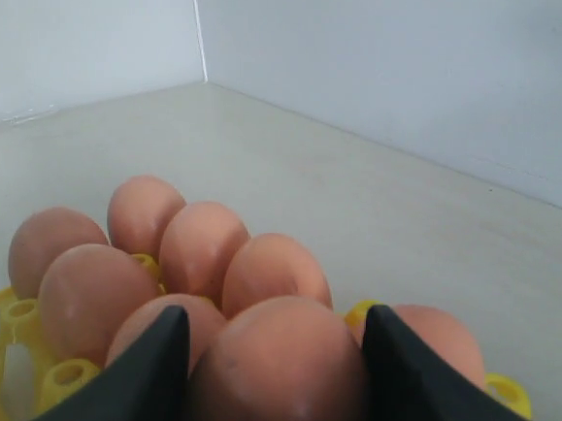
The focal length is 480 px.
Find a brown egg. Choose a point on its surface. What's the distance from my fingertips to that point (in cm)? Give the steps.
Where the fingertips would meet: at (278, 340), depth ≈ 12.0 cm
Brown egg: at (279, 390), depth ≈ 9.2 cm
Forward = object depth − fingertip depth = 9.2 − 12.0 = -2.8 cm
Right of the fingertips ≈ 0.0 cm
Down from the fingertips ≈ 0.2 cm
Total distance = √(forward² + right² + down²) = √((-2.8)² + 0.0² + 0.2²) = 2.8 cm
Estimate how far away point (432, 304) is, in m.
0.251
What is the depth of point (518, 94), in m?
0.329
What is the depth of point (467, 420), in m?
0.073
